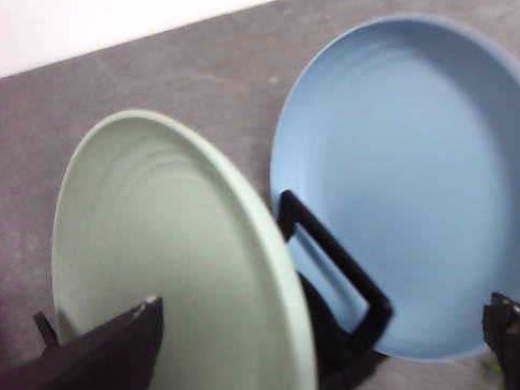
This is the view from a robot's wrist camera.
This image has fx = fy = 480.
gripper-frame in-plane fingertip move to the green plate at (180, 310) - left: 2.7in, then down: 2.1in
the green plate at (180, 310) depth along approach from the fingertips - 3.3in
